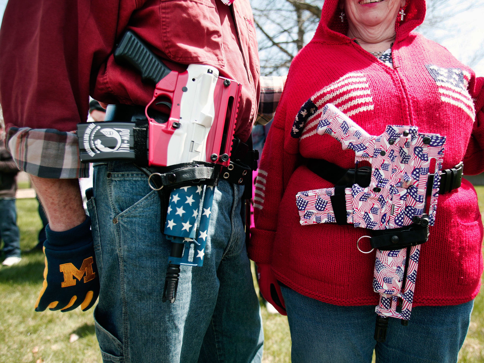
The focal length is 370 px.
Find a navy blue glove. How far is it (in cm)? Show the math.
Location: (69, 270)
Edges: (64, 311), (87, 217)
Apparent size = sqrt((87 - 64)^2 + (311 - 217)^2) = 97 px
Real size: about 20.6 cm
Distance from the camera = focal length * real size / apparent size = 370 * 20.6 / 97 = 78.6 cm
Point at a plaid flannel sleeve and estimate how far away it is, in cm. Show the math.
Location: (46, 153)
Edges: (6, 138), (88, 168)
Apparent size = sqrt((88 - 6)^2 + (168 - 138)^2) = 87 px
Real size: about 17.3 cm
Distance from the camera = focal length * real size / apparent size = 370 * 17.3 / 87 = 73.6 cm
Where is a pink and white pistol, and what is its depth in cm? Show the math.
Location: (383, 204)
Edges: (375, 136), (384, 340)
Apparent size = sqrt((384 - 375)^2 + (340 - 136)^2) = 204 px
Real size: about 44.6 cm
Distance from the camera = focal length * real size / apparent size = 370 * 44.6 / 204 = 80.9 cm
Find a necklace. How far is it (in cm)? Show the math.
Location: (373, 53)
Edges: (353, 40), (383, 53)
Apparent size = sqrt((383 - 353)^2 + (53 - 40)^2) = 33 px
Real size: about 8.3 cm
Distance from the camera = focal length * real size / apparent size = 370 * 8.3 / 33 = 93.1 cm
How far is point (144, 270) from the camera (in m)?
0.770
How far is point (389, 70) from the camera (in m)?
0.880
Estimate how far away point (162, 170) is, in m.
0.796
